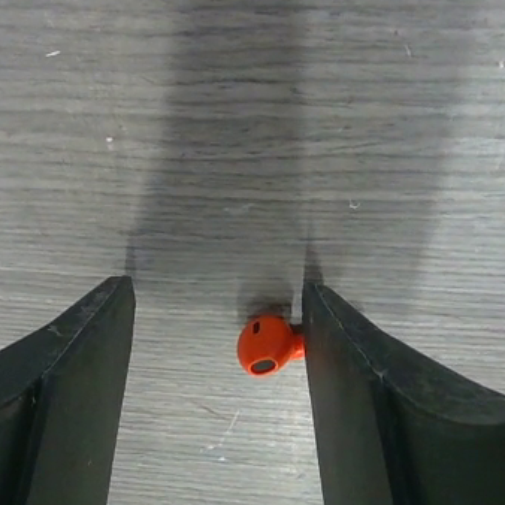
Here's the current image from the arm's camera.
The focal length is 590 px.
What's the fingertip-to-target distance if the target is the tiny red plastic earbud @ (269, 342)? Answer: approximately 1.9cm
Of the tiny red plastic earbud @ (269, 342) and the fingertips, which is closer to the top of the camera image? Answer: the fingertips
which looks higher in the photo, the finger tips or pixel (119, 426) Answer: the finger tips
